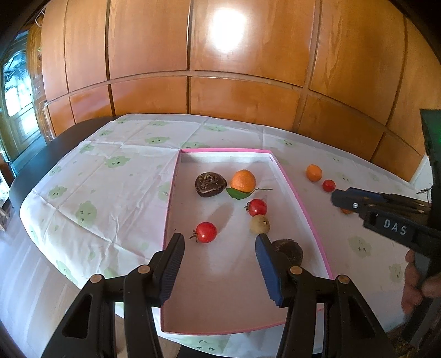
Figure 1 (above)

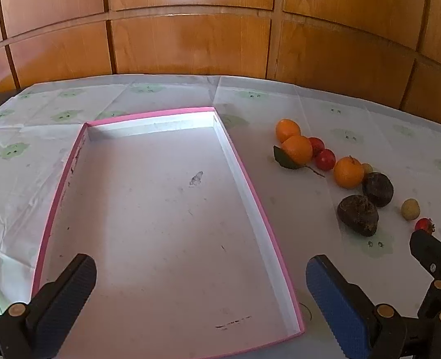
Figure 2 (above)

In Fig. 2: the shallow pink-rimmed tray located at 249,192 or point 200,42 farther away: point 200,42
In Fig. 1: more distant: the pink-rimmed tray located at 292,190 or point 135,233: the pink-rimmed tray located at 292,190
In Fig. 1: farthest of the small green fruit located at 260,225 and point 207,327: the small green fruit located at 260,225
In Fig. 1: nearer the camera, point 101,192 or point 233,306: point 233,306
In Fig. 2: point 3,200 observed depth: 23.7 cm
